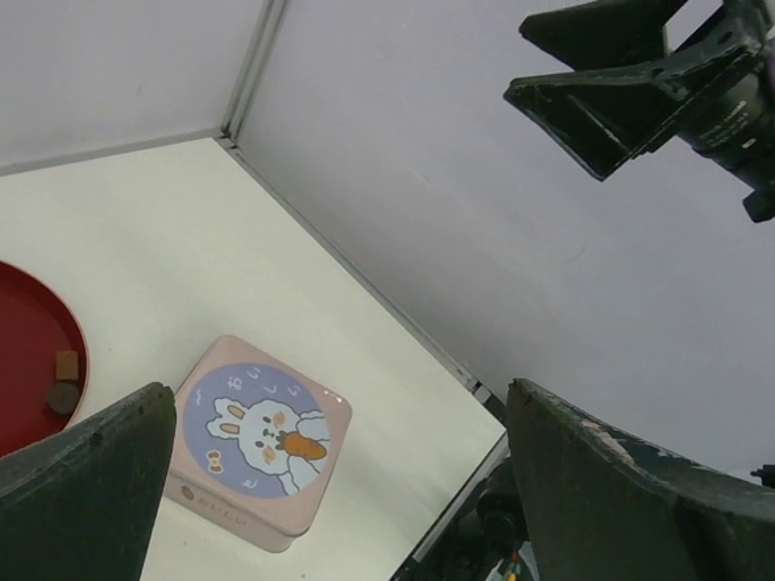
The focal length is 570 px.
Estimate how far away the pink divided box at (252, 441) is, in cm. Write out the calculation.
Actual span ≈ 18.9 cm
Edge pixels: (211, 519), (292, 368)
Span in pixels = sqrt((292 - 211)^2 + (519 - 368)^2) = 171 px
Distance from the camera = focal length * actual span / span in pixels = 570 * 18.9 / 171 = 63.0 cm
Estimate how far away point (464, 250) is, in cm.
89.8
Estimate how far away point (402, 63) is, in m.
0.841
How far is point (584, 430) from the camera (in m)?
0.105
